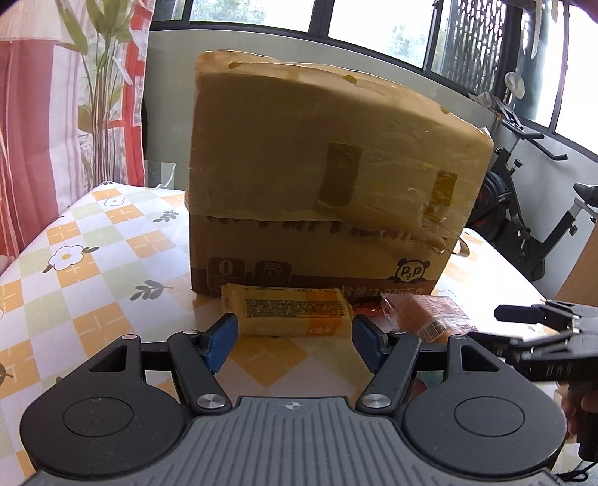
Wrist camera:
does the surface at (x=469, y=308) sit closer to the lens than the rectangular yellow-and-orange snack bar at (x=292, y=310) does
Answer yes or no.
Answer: no
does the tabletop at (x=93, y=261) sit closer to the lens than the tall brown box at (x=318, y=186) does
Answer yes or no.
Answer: no
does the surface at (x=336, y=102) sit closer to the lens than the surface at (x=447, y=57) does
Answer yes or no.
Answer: yes
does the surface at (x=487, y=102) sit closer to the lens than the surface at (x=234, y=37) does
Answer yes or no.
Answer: no
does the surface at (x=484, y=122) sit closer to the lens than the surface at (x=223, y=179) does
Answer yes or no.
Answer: no
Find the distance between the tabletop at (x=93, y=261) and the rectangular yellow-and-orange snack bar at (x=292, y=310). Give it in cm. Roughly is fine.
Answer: They're about 25 centimeters apart.
